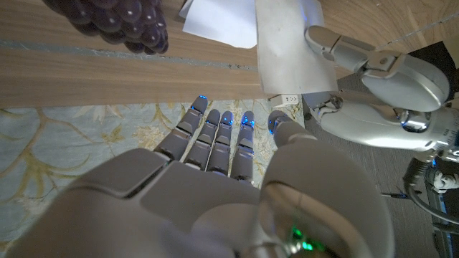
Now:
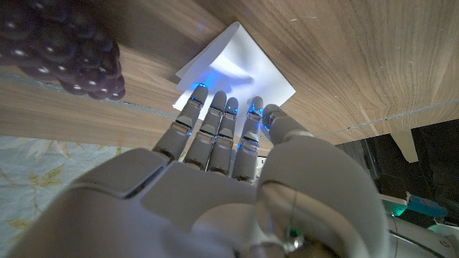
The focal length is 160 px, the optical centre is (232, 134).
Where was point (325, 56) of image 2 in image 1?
out of view
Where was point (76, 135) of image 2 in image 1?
[122, 97]
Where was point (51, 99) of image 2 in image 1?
[102, 65]
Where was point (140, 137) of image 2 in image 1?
[174, 90]
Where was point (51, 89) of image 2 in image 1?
[102, 55]
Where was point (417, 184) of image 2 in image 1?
out of view
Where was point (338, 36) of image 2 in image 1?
out of view
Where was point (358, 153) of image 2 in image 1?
hidden
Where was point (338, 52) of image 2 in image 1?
out of view
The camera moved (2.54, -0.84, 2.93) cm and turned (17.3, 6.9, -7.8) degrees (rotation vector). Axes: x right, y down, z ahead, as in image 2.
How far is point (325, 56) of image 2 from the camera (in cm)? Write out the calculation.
Same point in image 1: out of view, so can't triangulate
Depth by eye ≈ 18.8 cm
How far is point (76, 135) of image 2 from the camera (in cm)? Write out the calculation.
Same point in image 1: (122, 97)
Lens distortion: small
Corrected for the turn = (122, 97) rotated by (-17.3, -6.9, 7.8) degrees = (99, 128)
Shift in x = 99 - 76 = 23 px
Pixels from centre = 99 - 232 = -133 px
Depth = (focal length × move right - pixels from centre × move ahead) / shift = (160 × 2.54 - (-133) × 2.93) / 23 = (406.4 - (-389.69)) / 23 = 796.09 / 23 = 34.6 cm
